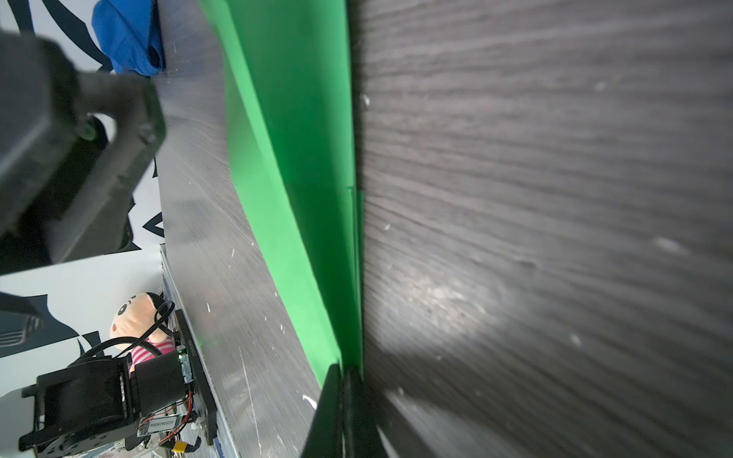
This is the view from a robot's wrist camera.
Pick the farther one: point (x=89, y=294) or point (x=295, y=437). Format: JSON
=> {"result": "point (x=89, y=294)"}
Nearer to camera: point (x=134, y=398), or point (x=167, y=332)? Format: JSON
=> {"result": "point (x=134, y=398)"}
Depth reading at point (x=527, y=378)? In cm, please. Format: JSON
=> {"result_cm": 5.2}
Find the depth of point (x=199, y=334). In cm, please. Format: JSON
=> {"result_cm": 34.1}
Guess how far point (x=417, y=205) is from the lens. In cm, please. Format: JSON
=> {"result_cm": 6.5}
